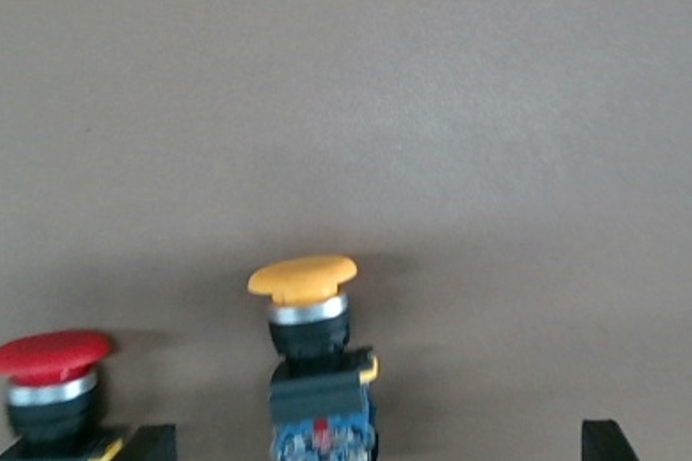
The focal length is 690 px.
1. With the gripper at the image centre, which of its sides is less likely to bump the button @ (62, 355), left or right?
Right.
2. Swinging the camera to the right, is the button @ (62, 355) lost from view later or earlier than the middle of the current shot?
Earlier.
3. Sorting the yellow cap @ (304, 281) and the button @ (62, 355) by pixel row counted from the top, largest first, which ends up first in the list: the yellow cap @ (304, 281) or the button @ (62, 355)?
The button.
